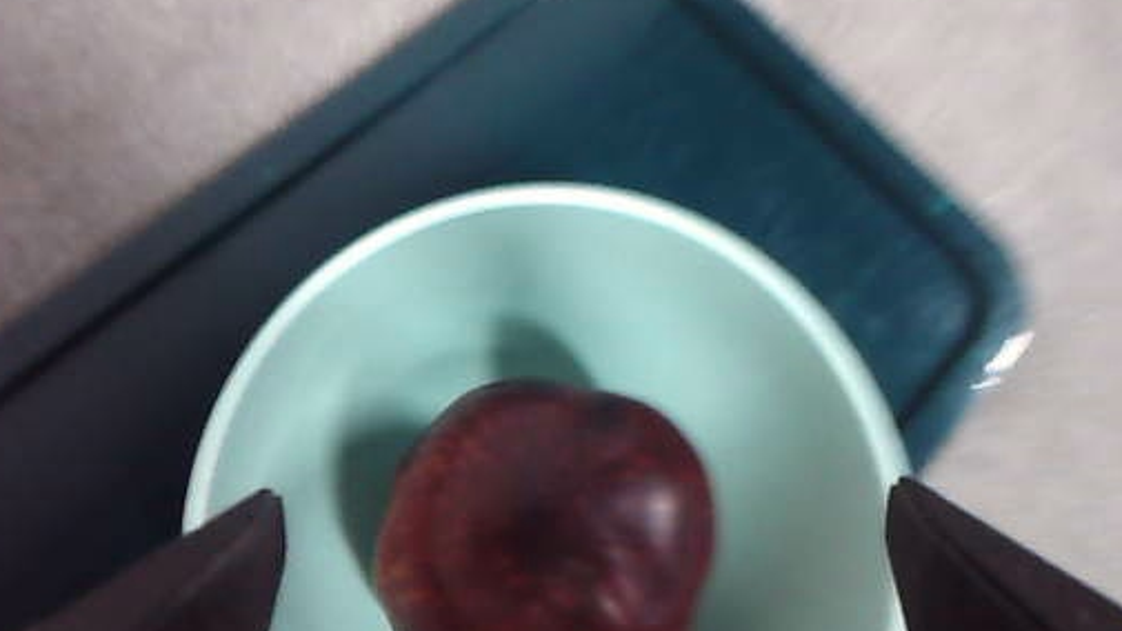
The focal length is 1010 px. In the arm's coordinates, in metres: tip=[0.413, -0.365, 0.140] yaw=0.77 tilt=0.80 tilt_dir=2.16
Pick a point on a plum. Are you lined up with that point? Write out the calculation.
Plum: at (547, 547)
Going straight down, the gripper lands at: (539, 575)
Gap right in the image ~ 0.001 m
Gap up in the image ~ 0.004 m
Image right, in the arm's axes = (cos(yaw), sin(yaw)) = (cos(0.77), sin(0.77)) = (0.718, 0.696)
Image up, in the arm's axes = (-sin(yaw), cos(yaw)) = (-0.696, 0.718)
Move = gap right * image right + gap up * image up = 0.001 * (0.718, 0.696) + 0.004 * (-0.696, 0.718) = (-0.002, 0.004) m
New position = tip + move = (0.413, -0.365) + (-0.002, 0.004) = (0.411, -0.361) m
Length of the move = sqrt((-0.002)**2 + 0.004**2) = 0.004 m
Lined up (within 0.02 m)? 0.004 < 0.02, so yes
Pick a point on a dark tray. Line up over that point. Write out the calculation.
Dark tray: at (752, 145)
Going straight down, the gripper lands at: (539, 575)
Gap right in the image ~ 0.062 m
Gap up in the image ~ 0.120 m
Image right, in the arm's axes = (cos(yaw), sin(yaw)) = (cos(0.77), sin(0.77)) = (0.718, 0.696)
Image up, in the arm's axes = (-sin(yaw), cos(yaw)) = (-0.696, 0.718)
Move = gap right * image right + gap up * image up = 0.062 * (0.718, 0.696) + 0.120 * (-0.696, 0.718) = (-0.039, 0.129) m
New position = tip + move = (0.413, -0.365) + (-0.039, 0.129) = (0.374, -0.236) m
Length of the move = sqrt((-0.039)**2 + 0.129**2) = 0.135 m
Lined up already (within 0.02 m)? 0.135 >= 0.02, so no
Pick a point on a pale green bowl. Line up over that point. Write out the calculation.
Pale green bowl: at (778, 381)
Going straight down, the gripper lands at: (539, 575)
Gap right in the image ~ 0.050 m
Gap up in the image ~ 0.040 m
Image right, in the arm's axes = (cos(yaw), sin(yaw)) = (cos(0.77), sin(0.77)) = (0.718, 0.696)
Image up, in the arm's axes = (-sin(yaw), cos(yaw)) = (-0.696, 0.718)
Move = gap right * image right + gap up * image up = 0.050 * (0.718, 0.696) + 0.040 * (-0.696, 0.718) = (0.008, 0.064) m
New position = tip + move = (0.413, -0.365) + (0.008, 0.064) = (0.421, -0.301) m
Length of the move = sqrt(0.008**2 + 0.064**2) = 0.064 m
Lined up already (within 0.02 m)? 0.064 >= 0.02, so no
